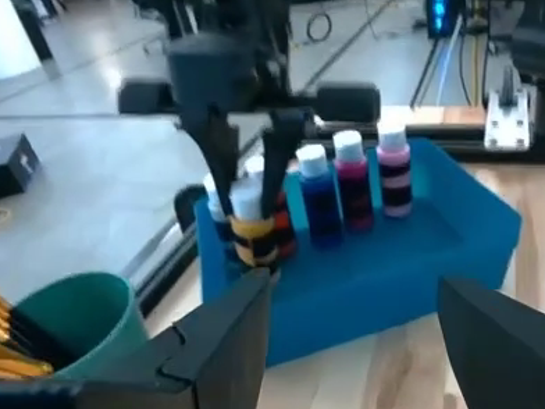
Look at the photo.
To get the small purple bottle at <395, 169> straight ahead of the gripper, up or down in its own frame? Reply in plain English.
Go down.
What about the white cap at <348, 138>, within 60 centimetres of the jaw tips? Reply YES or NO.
YES
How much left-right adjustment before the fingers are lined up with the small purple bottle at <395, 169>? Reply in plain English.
That's 7 centimetres right.
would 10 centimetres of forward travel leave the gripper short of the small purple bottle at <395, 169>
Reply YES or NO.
YES
